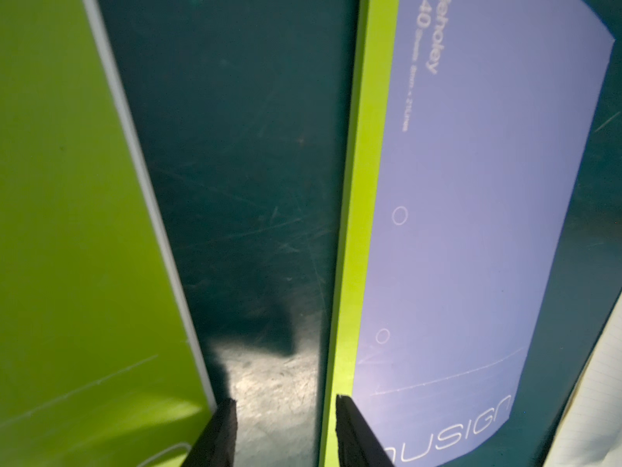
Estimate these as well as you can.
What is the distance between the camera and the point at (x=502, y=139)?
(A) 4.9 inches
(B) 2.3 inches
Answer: A
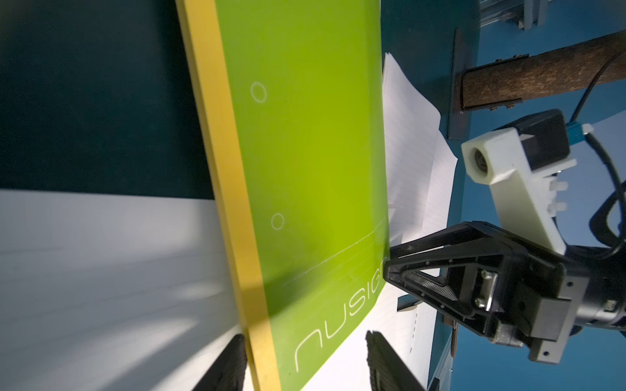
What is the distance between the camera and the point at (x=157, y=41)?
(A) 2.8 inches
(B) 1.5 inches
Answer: A
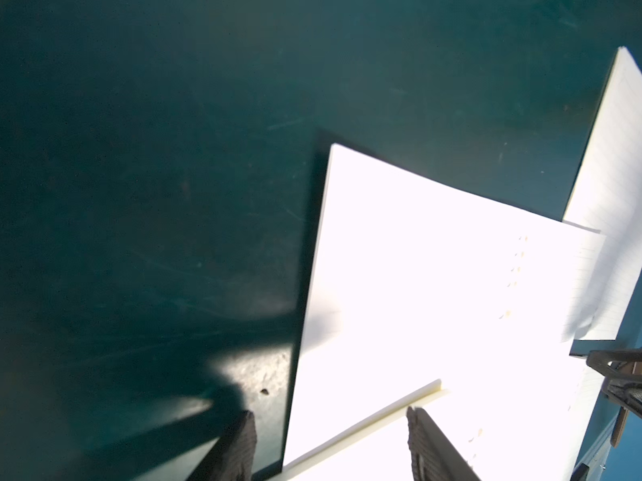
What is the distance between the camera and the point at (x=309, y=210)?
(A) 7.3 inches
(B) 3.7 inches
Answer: B
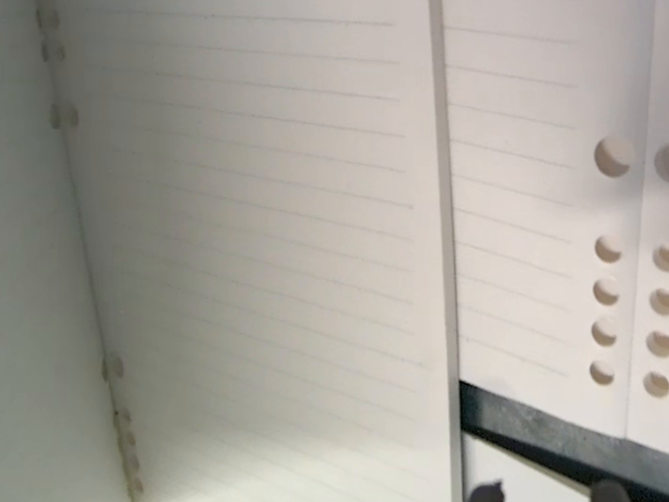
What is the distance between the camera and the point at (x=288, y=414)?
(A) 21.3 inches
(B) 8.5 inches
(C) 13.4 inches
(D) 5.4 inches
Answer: B
